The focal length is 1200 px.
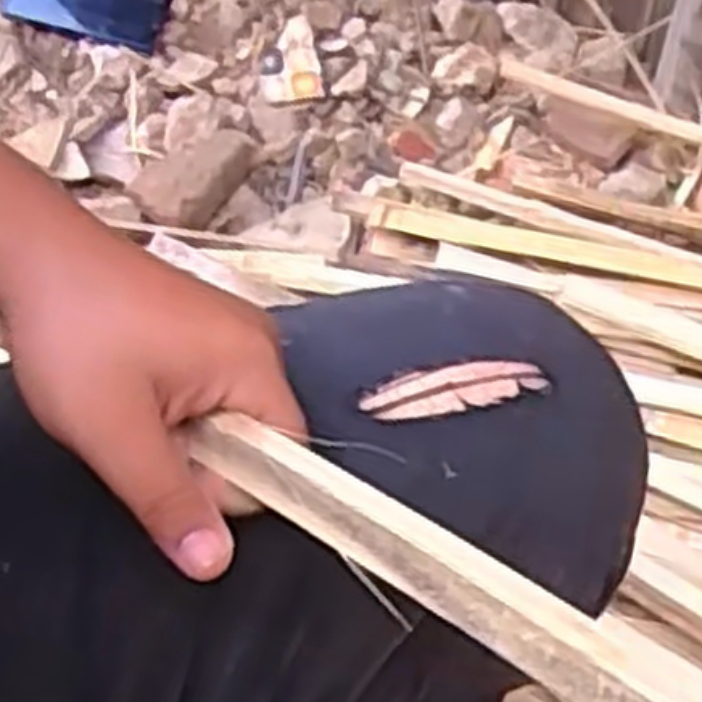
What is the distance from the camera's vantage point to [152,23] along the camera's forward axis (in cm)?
111.7

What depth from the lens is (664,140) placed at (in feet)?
3.441

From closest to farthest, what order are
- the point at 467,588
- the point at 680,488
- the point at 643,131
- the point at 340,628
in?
the point at 467,588
the point at 340,628
the point at 680,488
the point at 643,131

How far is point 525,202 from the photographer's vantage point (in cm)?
99.4

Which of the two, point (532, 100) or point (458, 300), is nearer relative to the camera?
point (458, 300)

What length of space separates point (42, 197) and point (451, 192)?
62.3 cm

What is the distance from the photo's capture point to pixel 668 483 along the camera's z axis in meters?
0.839

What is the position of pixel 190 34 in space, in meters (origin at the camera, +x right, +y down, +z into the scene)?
(-0.152, -0.299, 1.131)

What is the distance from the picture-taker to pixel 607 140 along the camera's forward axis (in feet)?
3.514

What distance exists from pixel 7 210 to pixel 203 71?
722 millimetres

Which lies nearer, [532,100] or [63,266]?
[63,266]

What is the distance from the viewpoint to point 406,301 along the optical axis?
0.483 metres

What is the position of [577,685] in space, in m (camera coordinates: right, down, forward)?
(0.061, 0.090, 0.326)

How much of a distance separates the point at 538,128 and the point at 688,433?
337 millimetres

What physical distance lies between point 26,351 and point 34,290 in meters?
0.021

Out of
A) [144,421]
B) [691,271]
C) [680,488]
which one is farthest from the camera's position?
[691,271]

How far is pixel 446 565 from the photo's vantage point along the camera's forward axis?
0.354 metres

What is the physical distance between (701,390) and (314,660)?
1.760ft

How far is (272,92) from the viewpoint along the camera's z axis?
1.097 m

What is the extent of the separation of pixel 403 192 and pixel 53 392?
0.658 meters

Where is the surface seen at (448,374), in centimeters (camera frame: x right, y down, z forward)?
(3.6, 0.9, 44.1)

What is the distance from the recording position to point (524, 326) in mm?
462

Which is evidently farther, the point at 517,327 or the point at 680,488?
the point at 680,488
